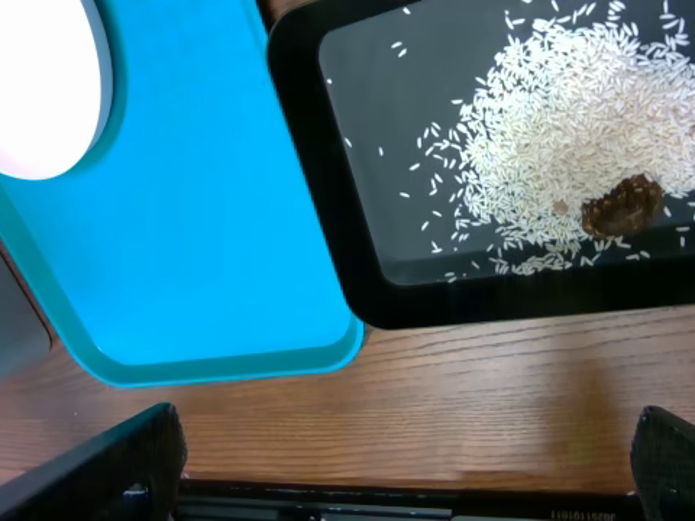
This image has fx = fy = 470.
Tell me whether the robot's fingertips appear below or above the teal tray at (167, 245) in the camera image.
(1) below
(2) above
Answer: (1)
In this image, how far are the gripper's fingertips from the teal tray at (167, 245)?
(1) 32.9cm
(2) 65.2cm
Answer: (1)
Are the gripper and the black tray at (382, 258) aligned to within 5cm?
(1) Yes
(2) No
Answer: (2)
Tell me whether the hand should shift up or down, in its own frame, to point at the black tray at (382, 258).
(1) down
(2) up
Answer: (1)
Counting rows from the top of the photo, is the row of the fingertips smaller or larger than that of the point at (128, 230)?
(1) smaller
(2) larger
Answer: (2)
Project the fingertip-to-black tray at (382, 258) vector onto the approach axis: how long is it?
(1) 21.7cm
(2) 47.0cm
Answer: (1)
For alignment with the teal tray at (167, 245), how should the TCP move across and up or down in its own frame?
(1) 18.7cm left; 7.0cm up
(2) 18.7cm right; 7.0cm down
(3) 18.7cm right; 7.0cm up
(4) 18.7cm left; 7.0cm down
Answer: (4)
